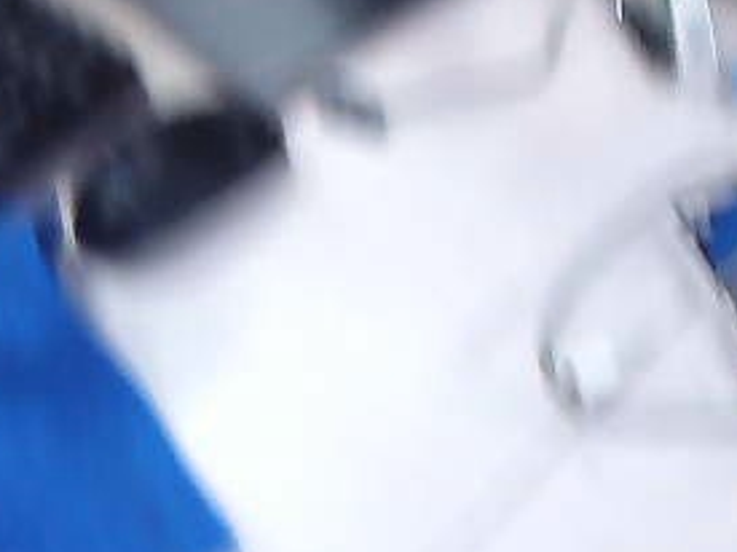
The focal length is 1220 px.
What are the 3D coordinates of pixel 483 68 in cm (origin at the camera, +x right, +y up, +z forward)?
(6.2, 11.1, 64.6)

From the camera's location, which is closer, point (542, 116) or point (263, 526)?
point (263, 526)

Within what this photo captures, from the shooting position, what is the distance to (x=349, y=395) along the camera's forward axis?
21.70 inches

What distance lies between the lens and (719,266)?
21.66 inches

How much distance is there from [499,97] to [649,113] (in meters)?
0.079

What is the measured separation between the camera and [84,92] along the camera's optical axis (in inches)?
23.85

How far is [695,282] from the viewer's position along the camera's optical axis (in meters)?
0.571

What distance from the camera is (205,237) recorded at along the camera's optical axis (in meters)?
0.599

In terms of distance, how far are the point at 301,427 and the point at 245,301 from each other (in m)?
0.071

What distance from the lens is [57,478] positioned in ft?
1.708

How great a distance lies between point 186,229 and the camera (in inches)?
22.90

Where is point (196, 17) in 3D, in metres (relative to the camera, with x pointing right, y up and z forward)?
(-0.093, 0.140, 0.664)

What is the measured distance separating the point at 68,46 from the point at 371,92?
0.504ft

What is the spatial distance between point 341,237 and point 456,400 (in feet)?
0.339

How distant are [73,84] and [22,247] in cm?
11.4

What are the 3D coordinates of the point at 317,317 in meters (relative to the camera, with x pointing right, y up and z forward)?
(-0.024, -0.019, 0.572)

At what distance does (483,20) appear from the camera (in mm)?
663

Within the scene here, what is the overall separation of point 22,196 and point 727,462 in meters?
0.354

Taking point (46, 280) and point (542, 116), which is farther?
point (542, 116)

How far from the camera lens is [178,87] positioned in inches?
25.54
